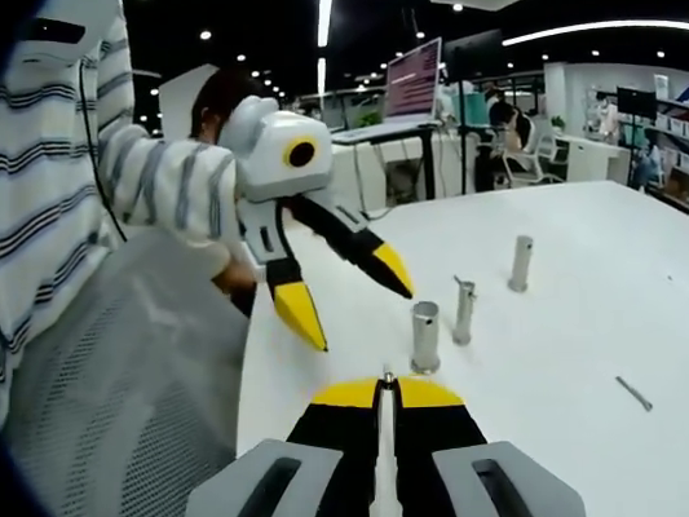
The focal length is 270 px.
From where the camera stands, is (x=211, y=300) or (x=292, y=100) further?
(x=292, y=100)

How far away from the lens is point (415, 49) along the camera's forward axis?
0.616 meters

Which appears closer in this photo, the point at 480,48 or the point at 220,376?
the point at 220,376

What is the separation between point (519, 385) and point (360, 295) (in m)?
0.206

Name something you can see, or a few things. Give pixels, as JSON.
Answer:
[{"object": "mesh chair", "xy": [123, 381]}, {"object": "held cotter pin", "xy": [388, 380]}]

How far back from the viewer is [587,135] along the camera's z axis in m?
3.078

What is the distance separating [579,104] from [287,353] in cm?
621.0

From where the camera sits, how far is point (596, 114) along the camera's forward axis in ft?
9.326

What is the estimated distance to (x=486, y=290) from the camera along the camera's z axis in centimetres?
28.8

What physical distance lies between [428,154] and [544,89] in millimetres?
5709

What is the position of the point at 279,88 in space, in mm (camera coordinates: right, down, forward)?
(-1372, -3300, 4545)

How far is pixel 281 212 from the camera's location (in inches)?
8.76

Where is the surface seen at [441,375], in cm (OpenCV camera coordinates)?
(7.8, 9.8, 20.3)

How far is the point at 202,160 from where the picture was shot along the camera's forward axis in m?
0.252

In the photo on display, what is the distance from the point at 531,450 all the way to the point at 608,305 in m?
0.213

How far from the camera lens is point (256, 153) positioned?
7.34 inches

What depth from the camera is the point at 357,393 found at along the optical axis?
0.090 metres

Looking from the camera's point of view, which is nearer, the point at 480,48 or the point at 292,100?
the point at 480,48
